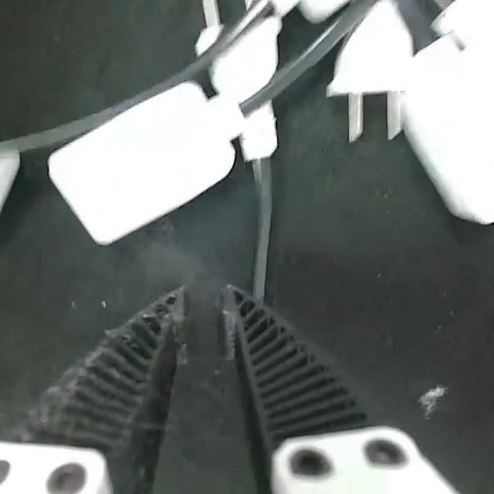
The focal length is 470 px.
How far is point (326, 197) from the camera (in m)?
0.161
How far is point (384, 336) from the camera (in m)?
0.177
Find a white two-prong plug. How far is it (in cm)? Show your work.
Position in the image: (375, 59)
Edge pixels: (335, 65), (405, 76)
Apparent size = sqrt((405 - 335)^2 + (76 - 65)^2) = 71 px
Actual size ≈ 2.2 cm
Depth = focal length * actual size / apparent size = 470 * 2.2 / 71 = 14.6 cm
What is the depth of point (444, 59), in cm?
13.9
